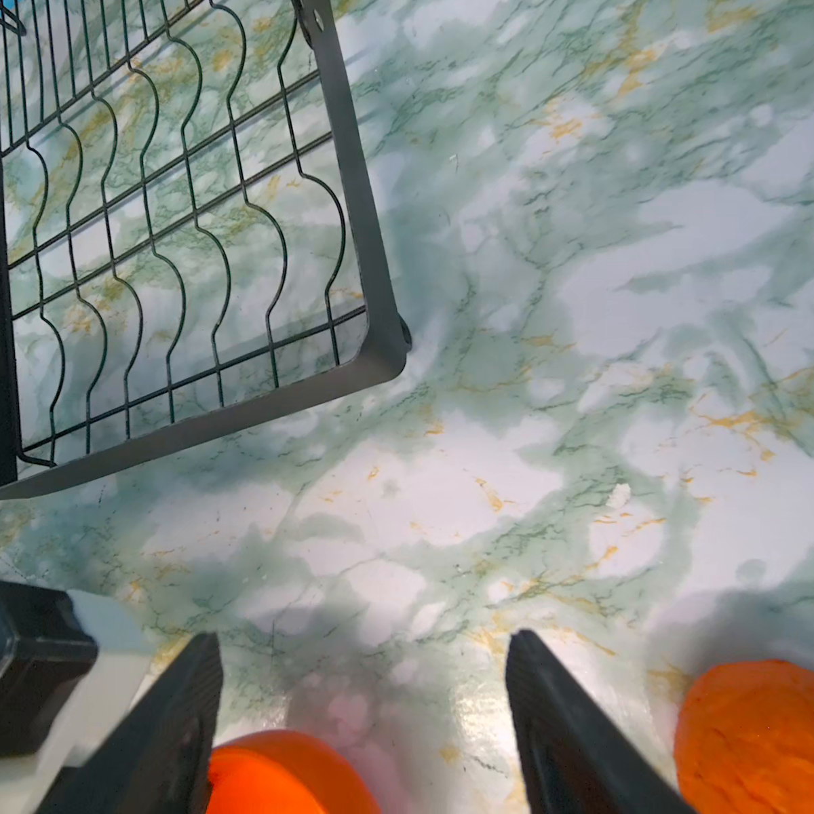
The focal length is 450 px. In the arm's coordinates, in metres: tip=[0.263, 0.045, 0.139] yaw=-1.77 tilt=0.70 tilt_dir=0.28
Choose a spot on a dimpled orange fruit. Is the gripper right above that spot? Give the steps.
Dimpled orange fruit: pixel (800, 741)
Where the gripper would land: (451, 556)
Error right in the picture ~ 0.100 m
Error up in the picture ~ -0.031 m
Picture right, in the arm's axes = (cos(yaw), sin(yaw)) = (cos(-1.77), sin(-1.77)) = (-0.198, -0.980)
Picture up, in the arm's axes = (-sin(yaw), cos(yaw)) = (0.980, -0.198)
Move = error right * picture right + error up * picture up = 0.100 * (-0.198, -0.980) + (-0.031) * (0.980, -0.198) = (-0.050, -0.092) m
Target = tip + move = (0.263, 0.045) + (-0.050, -0.092) = (0.213, -0.047) m
Distance to move = sqrt((-0.050)**2 + (-0.092)**2) = 0.105 m
Lined up (within 0.02 m)? 0.105 >= 0.02, so no
